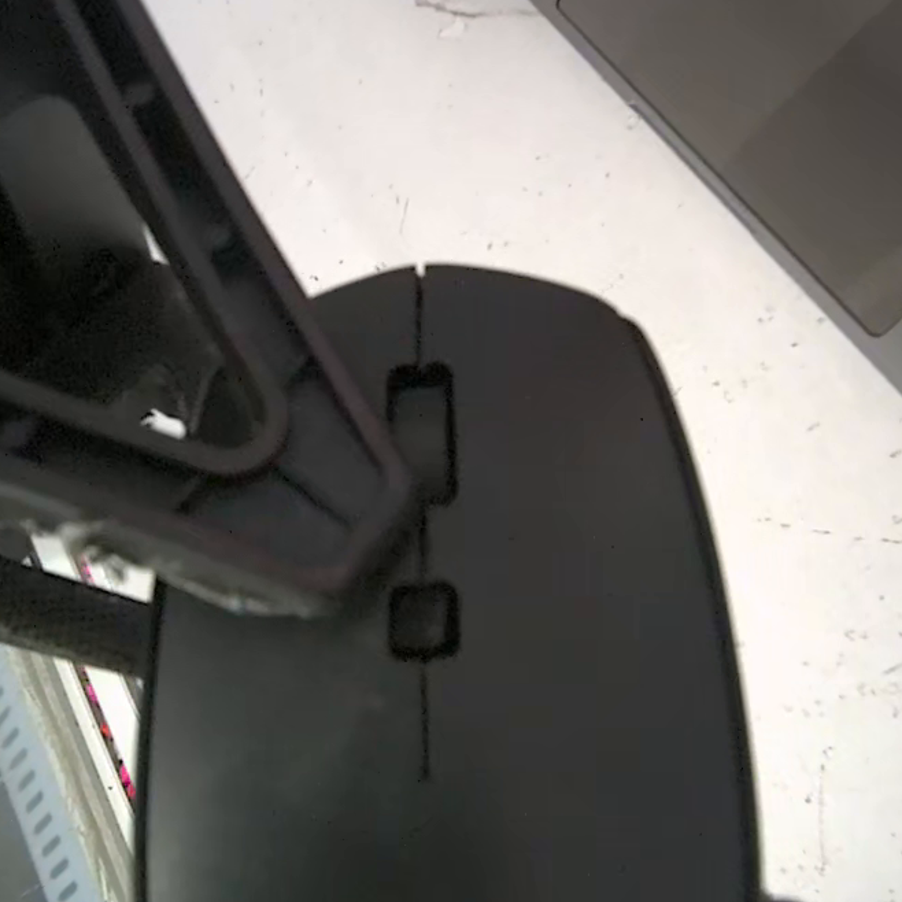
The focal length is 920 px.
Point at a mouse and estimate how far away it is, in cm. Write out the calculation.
Pixel: (439, 814)
Edges: (140, 769), (751, 769)
Size in the image = 751 - 140 = 611 px
Real size ≈ 5.3 cm
Depth = focal length × real size / size in the image = 920 × 5.3 / 611 = 8.0 cm
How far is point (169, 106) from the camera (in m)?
0.09
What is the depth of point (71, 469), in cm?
8.5
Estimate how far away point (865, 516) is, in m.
0.25
